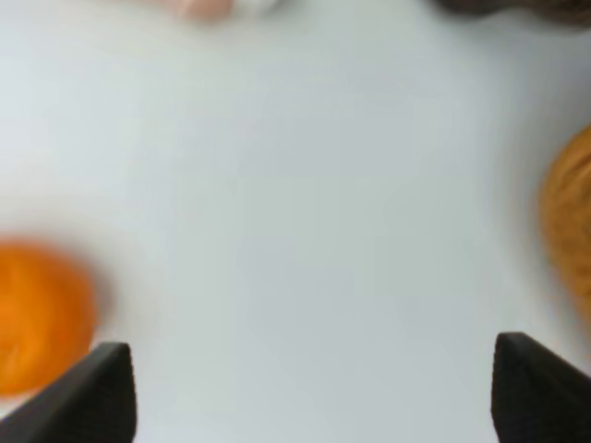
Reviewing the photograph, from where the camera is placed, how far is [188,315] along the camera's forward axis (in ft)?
0.880

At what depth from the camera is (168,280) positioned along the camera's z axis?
0.869 ft

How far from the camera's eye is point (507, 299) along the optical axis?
0.305m

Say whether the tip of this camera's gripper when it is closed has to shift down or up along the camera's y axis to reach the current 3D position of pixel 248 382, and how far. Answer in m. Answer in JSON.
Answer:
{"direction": "down", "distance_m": 0.047}

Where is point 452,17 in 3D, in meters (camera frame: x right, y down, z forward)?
(0.081, -0.106, 0.286)

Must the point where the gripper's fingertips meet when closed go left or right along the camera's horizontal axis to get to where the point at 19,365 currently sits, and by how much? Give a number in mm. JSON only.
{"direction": "left", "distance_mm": 107}

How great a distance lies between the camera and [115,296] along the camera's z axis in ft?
0.854

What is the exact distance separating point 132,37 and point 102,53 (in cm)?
1.5

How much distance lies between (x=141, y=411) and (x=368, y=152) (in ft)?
0.551

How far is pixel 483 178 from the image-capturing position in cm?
29.5

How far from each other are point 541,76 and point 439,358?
6.28 inches

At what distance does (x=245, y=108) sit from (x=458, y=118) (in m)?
0.111

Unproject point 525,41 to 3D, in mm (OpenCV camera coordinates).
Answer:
(122, -97, 295)

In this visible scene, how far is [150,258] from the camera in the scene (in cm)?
26.2

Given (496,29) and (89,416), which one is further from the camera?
(496,29)

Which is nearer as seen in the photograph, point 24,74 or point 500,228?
point 24,74

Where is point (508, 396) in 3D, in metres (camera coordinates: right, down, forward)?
(0.042, 0.033, 0.110)

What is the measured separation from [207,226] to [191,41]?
86 mm

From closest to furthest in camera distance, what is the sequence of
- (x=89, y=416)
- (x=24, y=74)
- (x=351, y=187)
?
(x=89, y=416)
(x=24, y=74)
(x=351, y=187)

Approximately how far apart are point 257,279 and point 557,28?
207 mm

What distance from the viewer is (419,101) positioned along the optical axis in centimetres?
28.5

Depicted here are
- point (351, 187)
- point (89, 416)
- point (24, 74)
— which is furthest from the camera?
point (351, 187)

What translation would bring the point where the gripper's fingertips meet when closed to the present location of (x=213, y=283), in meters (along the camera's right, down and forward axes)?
(-0.043, -0.003, 0.150)

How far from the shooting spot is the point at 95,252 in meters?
0.257

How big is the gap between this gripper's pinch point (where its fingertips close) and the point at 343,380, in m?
0.176

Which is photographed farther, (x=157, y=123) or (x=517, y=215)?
(x=517, y=215)

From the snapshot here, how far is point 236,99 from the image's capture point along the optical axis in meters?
0.265
